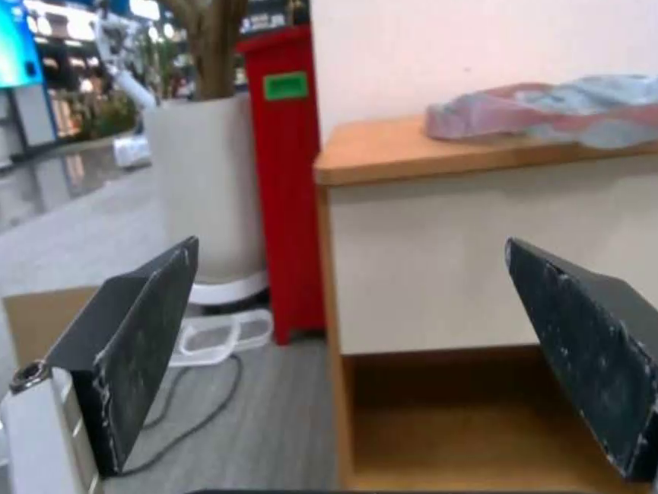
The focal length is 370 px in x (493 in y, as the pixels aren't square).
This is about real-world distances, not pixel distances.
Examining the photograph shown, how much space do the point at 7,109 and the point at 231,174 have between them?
5575mm

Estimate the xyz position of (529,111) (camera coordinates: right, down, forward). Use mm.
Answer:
(175, -89, 329)

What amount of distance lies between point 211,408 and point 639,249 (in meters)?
0.77

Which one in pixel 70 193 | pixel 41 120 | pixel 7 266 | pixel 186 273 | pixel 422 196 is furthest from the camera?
pixel 41 120

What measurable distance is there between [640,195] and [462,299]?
17.0 cm

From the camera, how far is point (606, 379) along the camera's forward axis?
84 millimetres

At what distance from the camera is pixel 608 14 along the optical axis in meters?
0.61

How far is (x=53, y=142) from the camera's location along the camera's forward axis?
520.0 cm

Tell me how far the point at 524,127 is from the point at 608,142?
0.206 feet

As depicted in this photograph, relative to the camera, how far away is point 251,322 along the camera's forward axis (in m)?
1.08

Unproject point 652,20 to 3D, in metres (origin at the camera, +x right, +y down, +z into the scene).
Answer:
(0.522, -0.275, 0.612)

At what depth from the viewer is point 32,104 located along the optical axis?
4941mm

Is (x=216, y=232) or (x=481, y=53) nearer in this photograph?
(x=481, y=53)

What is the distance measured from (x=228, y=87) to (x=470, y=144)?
32.81 inches

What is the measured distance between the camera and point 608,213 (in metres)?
0.35

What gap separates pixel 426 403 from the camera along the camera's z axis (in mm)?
665

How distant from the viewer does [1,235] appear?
226.4cm

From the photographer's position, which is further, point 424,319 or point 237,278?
point 237,278

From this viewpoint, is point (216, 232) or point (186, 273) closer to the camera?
point (186, 273)

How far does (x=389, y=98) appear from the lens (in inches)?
26.49

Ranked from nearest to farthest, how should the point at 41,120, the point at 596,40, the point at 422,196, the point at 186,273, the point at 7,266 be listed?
the point at 186,273
the point at 422,196
the point at 596,40
the point at 7,266
the point at 41,120

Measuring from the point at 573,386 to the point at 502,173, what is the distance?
0.915 feet

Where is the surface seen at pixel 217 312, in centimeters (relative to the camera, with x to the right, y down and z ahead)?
(-33.6, 14.8, 111.5)
